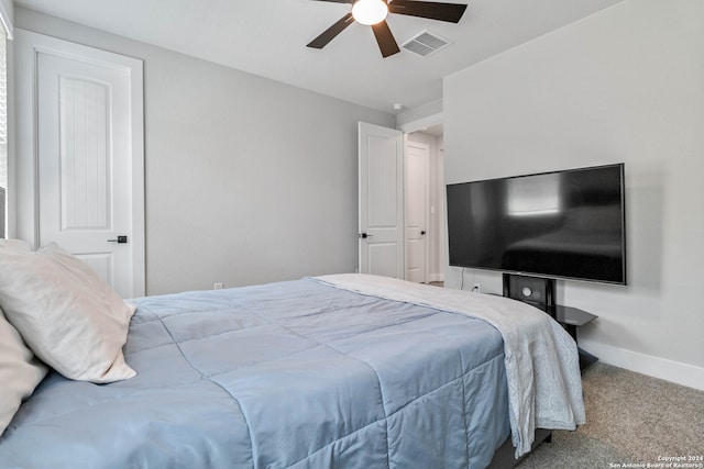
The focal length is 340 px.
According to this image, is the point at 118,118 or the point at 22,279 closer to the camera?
the point at 22,279

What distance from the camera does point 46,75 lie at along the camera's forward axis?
2580 mm

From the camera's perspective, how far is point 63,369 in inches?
31.9

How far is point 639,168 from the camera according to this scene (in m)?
2.43

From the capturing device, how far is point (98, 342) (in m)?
0.87

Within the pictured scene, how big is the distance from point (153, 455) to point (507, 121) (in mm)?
3476

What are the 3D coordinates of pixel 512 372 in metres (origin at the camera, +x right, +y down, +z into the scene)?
(0.59, 0.51, 1.24)

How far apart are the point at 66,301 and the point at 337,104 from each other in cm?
384

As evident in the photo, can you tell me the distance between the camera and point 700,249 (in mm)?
2184

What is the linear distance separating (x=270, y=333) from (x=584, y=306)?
2.64 meters

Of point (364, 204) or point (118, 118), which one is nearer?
point (118, 118)

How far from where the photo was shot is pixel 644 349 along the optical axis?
2430 millimetres

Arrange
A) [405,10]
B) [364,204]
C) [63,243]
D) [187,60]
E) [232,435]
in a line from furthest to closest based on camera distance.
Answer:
[364,204]
[187,60]
[63,243]
[405,10]
[232,435]

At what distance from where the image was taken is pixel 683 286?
2.25 metres

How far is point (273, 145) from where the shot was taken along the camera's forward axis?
3.71m

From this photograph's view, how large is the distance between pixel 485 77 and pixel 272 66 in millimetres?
2122

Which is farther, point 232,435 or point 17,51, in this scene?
point 17,51

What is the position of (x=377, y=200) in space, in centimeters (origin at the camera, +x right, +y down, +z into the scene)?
(34, -45, 442)

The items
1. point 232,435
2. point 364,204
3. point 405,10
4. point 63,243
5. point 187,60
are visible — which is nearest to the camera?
point 232,435

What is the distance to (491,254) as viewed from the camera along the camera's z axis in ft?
9.97

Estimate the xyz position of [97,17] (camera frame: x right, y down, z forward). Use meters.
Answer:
(-1.97, -1.68, 2.61)

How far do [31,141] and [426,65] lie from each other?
3388mm

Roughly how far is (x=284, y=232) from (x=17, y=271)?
2.99 m
